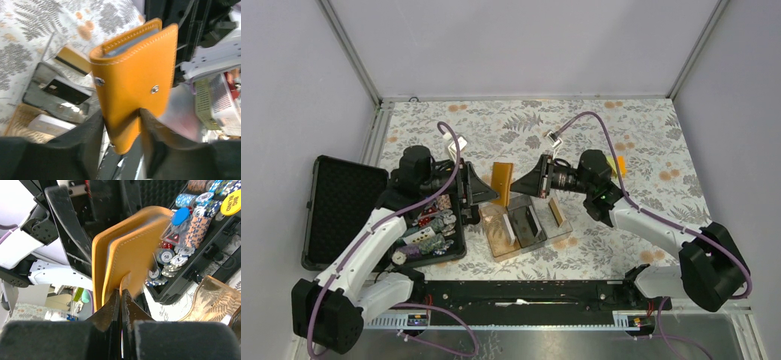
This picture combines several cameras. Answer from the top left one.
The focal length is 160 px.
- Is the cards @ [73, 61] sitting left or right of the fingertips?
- Left
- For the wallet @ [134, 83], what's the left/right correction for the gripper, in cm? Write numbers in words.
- One centimetre right
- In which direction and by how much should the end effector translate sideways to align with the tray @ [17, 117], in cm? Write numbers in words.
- Nineteen centimetres left
